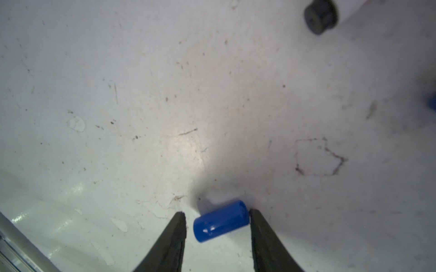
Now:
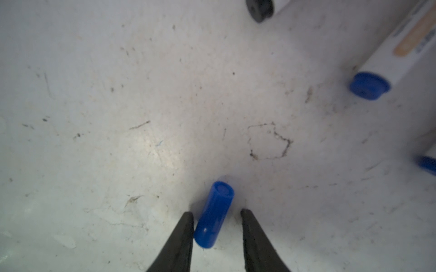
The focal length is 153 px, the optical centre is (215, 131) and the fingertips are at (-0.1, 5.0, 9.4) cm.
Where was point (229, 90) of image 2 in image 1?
[277, 103]
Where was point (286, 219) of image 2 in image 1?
[332, 241]
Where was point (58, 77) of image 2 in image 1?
[124, 88]
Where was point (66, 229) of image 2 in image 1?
[121, 215]
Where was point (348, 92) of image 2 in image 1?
[425, 109]
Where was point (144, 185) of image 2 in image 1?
[187, 186]
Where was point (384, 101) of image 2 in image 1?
out of view
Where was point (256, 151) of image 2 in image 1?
[303, 166]
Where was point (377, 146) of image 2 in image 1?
out of view
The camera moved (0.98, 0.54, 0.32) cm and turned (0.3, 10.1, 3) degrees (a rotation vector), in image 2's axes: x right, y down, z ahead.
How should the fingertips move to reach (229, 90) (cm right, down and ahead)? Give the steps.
Match in image 1: (277, 103)
Lens distortion: small
With the camera's turn undone = (277, 103) rotated by (-0.3, -10.1, -3) degrees = (246, 103)
Parallax in x = 246 - 229 = 17 px
Pixels from centre = 246 - 215 = 31 px
Depth = (focal length × move right - pixels from centre × move ahead) / parallax = (153 × 0.98 - 31 × 0.32) / 17 = (149.94 - 9.92) / 17 = 140.02 / 17 = 8.2 cm
Right of the camera = (x - centre x) × depth / focal length = (229 - 215) × 8.2 / 153 = 0.8 cm
Down from the camera = (y - centre y) × depth / focal length = (90 - 131) × 8.2 / 153 = -2.2 cm
From the fingertips = (right, down, depth) - fingertips = (0.8, -2.2, 8.2) - (-0.1, 5.0, 9.4) = (0.9, -7.2, -1.2) cm
Between the fingers? no
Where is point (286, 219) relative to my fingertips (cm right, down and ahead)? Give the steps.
Match in image 1: (332, 241)
Lens distortion: small
With the camera's turn undone = (332, 241) rotated by (-0.3, -10.1, -3) degrees = (299, 225)
Parallax in x = 299 - 286 = 13 px
Pixels from centre = 299 - 215 = 84 px
Depth = (focal length × move right - pixels from centre × move ahead) / parallax = (153 × 0.98 - 84 × 0.32) / 13 = (149.94 - 26.88) / 13 = 123.06 / 13 = 9.5 cm
Right of the camera ≈ 4.4 cm
Down from the camera ≈ 5.1 cm
From the fingertips = (right, down, depth) - fingertips = (4.4, 5.1, 9.5) - (-0.1, 5.0, 9.4) = (4.5, 0.1, 0.1) cm
Between the fingers? maybe
